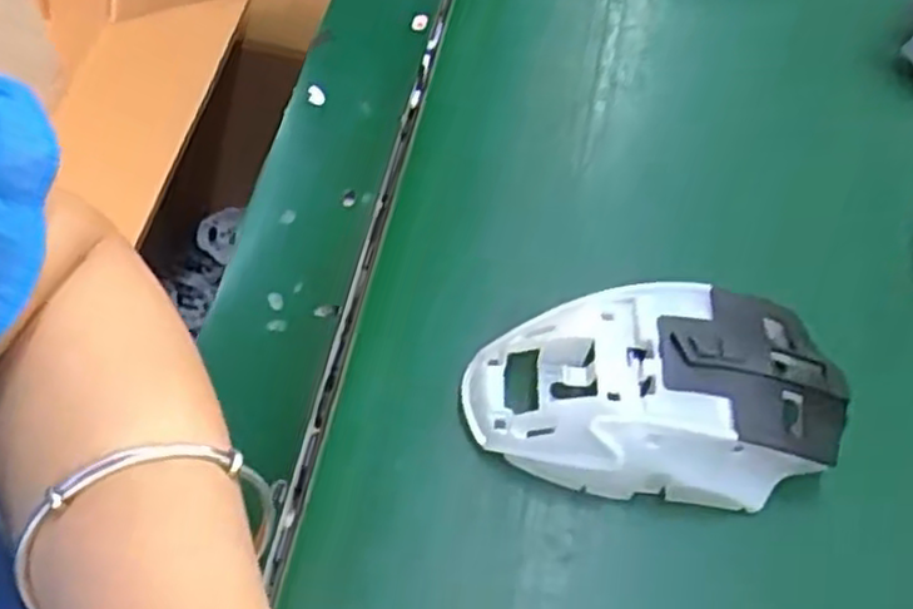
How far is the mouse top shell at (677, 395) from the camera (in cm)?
28.6
